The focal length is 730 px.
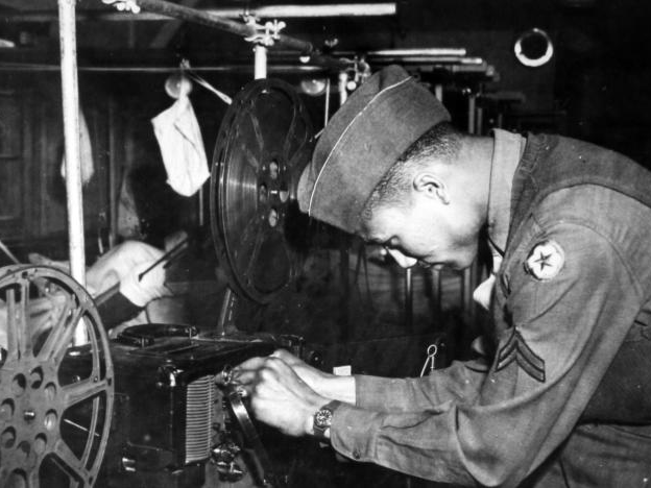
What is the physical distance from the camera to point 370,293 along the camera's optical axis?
21.8ft

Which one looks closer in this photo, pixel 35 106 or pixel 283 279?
pixel 283 279

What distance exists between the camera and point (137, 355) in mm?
2076

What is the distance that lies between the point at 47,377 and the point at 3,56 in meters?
3.69

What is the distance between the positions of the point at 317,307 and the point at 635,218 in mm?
4320

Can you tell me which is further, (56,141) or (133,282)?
(56,141)

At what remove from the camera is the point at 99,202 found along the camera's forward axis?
7350 mm

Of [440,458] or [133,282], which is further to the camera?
[133,282]

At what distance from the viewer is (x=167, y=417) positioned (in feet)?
6.56

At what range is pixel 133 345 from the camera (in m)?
2.19

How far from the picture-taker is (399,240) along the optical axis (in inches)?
79.7

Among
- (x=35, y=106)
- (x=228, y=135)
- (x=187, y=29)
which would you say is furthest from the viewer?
(x=187, y=29)

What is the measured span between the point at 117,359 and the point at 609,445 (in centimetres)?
138

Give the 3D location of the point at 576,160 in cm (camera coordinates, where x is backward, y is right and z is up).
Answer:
(-183, 63, 21)

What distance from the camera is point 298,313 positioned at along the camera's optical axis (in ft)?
12.7

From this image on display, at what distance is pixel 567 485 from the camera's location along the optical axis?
2.15 meters

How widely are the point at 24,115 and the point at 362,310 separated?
350 centimetres

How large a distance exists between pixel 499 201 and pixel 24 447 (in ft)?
4.27

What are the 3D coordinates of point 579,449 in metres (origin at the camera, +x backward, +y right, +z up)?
(-2.07, 0.72, -0.58)

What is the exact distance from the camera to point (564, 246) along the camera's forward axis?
1.61 m

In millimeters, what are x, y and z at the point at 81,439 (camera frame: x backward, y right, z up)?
(-2034, -678, -545)

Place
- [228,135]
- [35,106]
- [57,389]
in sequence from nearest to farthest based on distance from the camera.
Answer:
[57,389] → [228,135] → [35,106]

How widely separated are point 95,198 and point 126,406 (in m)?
5.64
